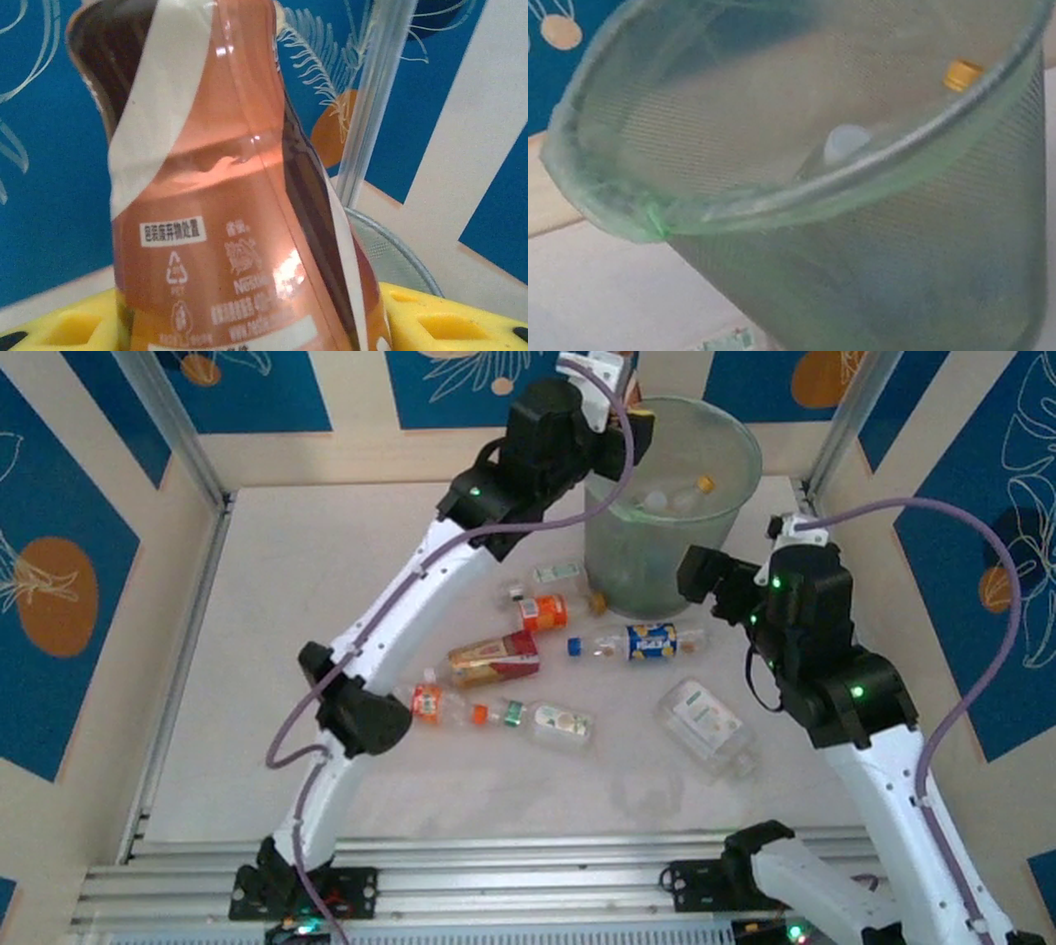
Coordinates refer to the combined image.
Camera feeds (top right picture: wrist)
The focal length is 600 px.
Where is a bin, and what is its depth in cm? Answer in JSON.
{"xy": [845, 187], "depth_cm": 22.2}
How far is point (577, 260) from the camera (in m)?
0.691
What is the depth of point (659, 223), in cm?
24.2
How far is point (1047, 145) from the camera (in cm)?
56.1
